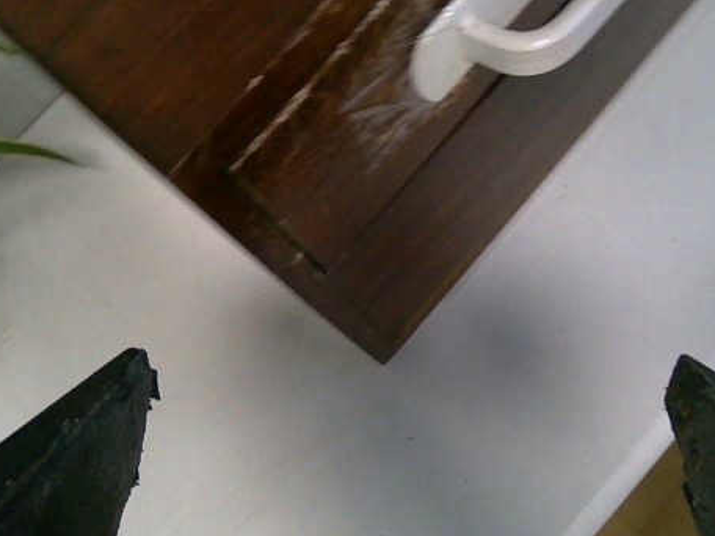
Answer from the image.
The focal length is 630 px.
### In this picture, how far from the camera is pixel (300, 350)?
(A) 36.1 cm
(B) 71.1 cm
A

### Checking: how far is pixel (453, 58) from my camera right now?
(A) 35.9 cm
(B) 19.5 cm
B

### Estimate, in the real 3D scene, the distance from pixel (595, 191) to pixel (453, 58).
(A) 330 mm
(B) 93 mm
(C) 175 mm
C

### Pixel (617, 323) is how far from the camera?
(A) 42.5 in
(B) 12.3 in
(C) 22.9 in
B

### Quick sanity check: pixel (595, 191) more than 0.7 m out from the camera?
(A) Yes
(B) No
B

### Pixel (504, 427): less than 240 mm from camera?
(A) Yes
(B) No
B

